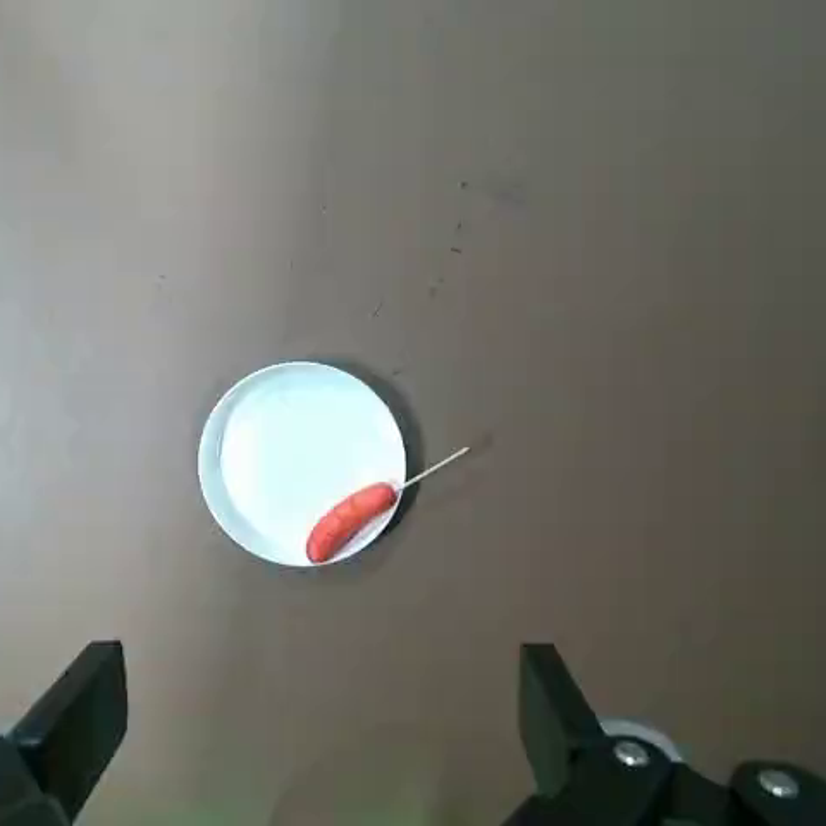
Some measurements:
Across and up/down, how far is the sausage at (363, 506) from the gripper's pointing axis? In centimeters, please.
0.7 centimeters to the right, 7.3 centimeters down

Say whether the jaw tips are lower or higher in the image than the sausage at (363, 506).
lower

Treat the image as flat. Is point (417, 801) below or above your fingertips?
below

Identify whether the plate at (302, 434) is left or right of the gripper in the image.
left

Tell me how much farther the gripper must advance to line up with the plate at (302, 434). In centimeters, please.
about 44.1 centimeters

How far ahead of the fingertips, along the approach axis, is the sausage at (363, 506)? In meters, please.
about 0.417 meters

